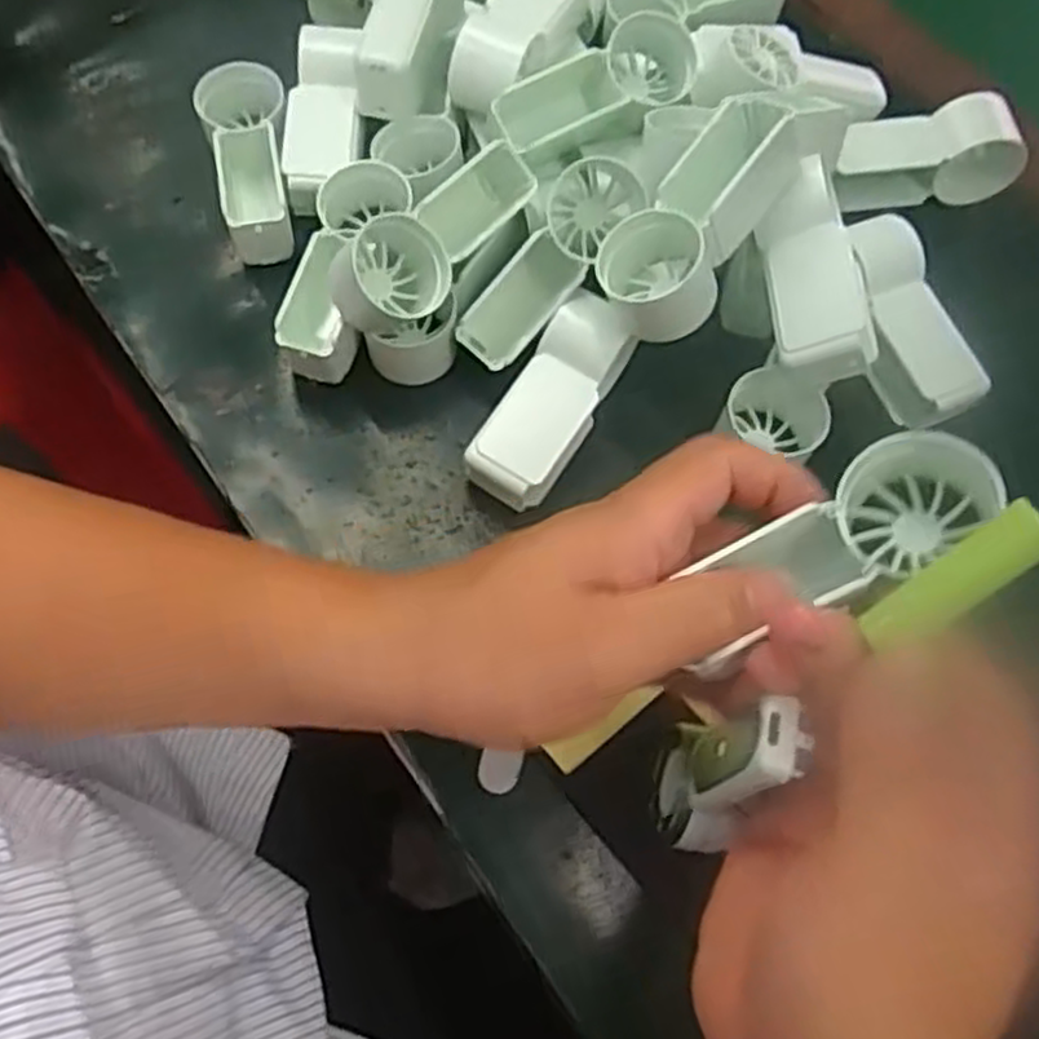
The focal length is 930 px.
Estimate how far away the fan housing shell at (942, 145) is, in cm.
43.6
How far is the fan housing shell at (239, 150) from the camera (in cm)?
41.9
